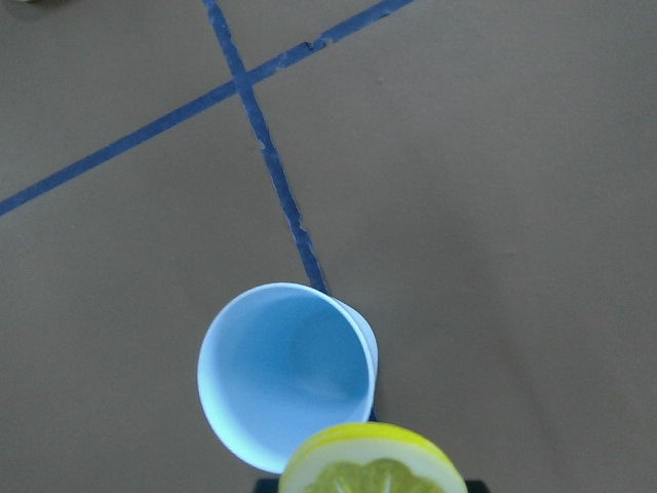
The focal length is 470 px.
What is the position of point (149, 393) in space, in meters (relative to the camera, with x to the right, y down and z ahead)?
(-0.115, 0.095, 0.303)

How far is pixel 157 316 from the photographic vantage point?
30.6 cm

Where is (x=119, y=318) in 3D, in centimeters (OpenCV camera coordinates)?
(-13.9, 4.9, 31.3)

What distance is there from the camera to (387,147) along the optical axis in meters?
0.28

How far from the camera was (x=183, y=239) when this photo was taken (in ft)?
1.01

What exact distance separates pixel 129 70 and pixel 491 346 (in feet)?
0.97

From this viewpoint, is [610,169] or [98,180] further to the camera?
[98,180]

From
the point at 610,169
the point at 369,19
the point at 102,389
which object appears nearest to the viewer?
the point at 610,169

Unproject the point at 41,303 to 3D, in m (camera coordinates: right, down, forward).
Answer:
(-0.200, 0.041, 0.329)

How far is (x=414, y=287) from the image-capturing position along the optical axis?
0.27 m

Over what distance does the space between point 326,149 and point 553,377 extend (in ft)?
0.59

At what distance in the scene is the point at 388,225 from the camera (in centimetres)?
27.6

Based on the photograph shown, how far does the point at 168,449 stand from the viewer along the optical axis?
296mm

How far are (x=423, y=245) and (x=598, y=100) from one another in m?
0.12

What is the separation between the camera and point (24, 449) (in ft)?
1.06

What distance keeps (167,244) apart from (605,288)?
258 millimetres

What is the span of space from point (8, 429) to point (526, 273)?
354 millimetres

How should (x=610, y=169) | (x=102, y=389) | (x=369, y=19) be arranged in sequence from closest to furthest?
(x=610, y=169) → (x=369, y=19) → (x=102, y=389)

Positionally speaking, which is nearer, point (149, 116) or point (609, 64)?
point (609, 64)

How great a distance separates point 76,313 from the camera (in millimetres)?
321

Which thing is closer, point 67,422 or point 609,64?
point 609,64

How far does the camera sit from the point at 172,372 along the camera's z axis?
300mm

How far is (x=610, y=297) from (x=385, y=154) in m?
0.14
